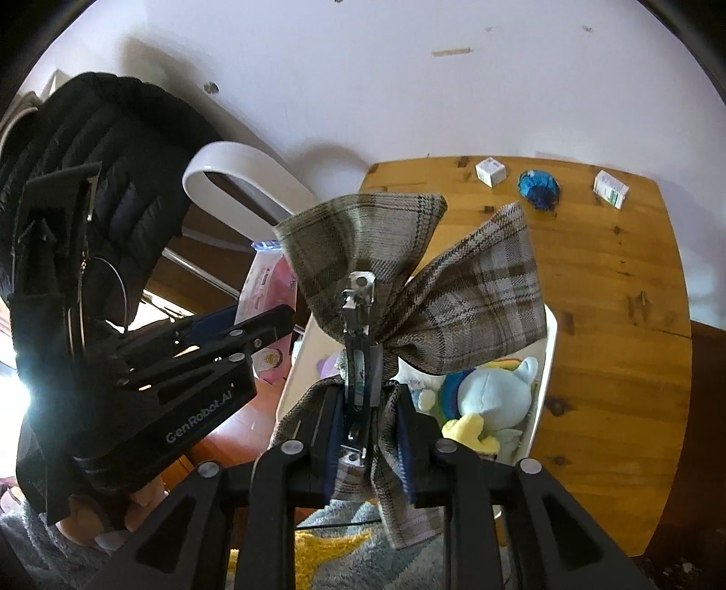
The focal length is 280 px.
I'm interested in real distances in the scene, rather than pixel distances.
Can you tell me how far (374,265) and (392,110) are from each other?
51.7 cm

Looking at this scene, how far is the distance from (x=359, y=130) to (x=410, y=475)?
0.632 m

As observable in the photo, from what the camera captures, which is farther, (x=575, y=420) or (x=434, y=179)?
(x=434, y=179)

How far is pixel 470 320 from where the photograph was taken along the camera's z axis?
0.106 metres

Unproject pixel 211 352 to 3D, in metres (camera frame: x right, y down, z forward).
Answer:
(-0.066, 0.014, 0.119)

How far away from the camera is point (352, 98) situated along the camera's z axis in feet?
1.417

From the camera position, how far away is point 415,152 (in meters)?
0.526

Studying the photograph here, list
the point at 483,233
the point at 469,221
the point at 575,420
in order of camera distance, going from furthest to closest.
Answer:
the point at 469,221 → the point at 575,420 → the point at 483,233

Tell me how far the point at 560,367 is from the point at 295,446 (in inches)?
14.35

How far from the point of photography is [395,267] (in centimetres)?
10.1

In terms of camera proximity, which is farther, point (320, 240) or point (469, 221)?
point (469, 221)

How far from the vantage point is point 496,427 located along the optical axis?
0.930ft

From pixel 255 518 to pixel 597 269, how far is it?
465mm

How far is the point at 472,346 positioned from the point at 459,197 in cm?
43.8

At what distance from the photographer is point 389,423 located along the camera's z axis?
9.8 centimetres

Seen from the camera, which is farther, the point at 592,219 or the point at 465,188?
the point at 465,188

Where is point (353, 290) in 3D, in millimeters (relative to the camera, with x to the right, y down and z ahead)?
(-1, -11, 100)

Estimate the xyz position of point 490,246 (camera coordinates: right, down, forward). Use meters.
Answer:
(0.051, -0.029, 0.098)

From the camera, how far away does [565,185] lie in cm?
35.3

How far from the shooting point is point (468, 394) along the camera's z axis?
0.980ft

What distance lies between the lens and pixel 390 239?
0.323ft

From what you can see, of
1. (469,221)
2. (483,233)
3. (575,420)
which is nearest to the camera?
(483,233)

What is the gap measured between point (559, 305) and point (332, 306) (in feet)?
1.189
